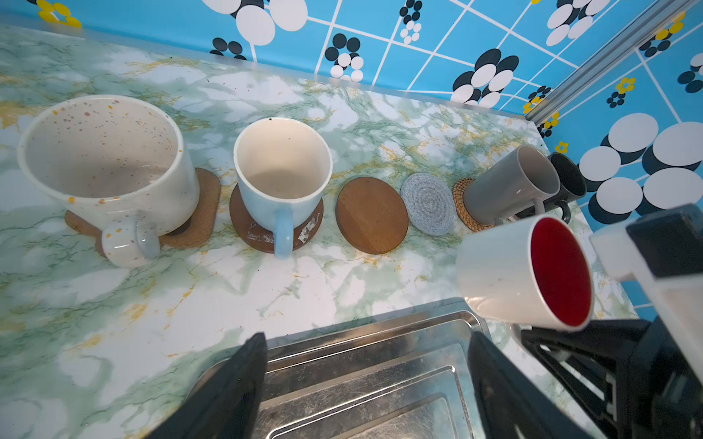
the paw coaster seen at (201, 212) side relative to gripper (left/right): left
the rattan coaster seen at (460, 206) left-right relation to gripper: right
fingertips → the round brown coaster seen at (247, 228) (centimetres): 23.1
the cream cup seen at (103, 163) depth along approach from the gripper tips (centimetres): 16.0
forward gripper travel left to the grey cup seen at (505, 186) (centimetres): 26.7
horizontal and vertical gripper correction for the cream cup seen at (103, 163) (centimetres): left by 24.1, then up by 1.7
fingertip-to-grey woven coaster seen at (427, 203) distance (centimetres): 32.8
end effector to the rattan coaster seen at (460, 206) axial (centimetres): 31.6
